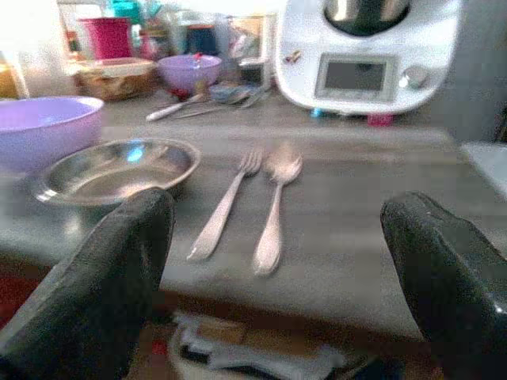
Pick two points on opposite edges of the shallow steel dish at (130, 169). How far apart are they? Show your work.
Real size: about 14.0 cm
Edge pixels: (34, 185), (200, 159)
Size in the image = sqrt((200 - 34)^2 + (185 - 159)^2) = 168 px
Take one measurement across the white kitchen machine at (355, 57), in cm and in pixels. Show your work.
Real size: about 27.7 cm
Edge pixels: (275, 57), (452, 57)
Size in the image = 452 - 275 = 177 px
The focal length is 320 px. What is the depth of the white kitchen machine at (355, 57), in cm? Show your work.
Distance from the camera = focal length * real size / size in the image = 320 * 27.7 / 177 = 50.1 cm
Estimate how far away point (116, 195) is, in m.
0.29
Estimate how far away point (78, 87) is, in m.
0.61
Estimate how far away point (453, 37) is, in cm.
48.4
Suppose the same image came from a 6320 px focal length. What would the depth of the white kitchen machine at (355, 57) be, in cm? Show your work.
Distance from the camera = focal length * real size / size in the image = 6320 * 27.7 / 177 = 989.1 cm
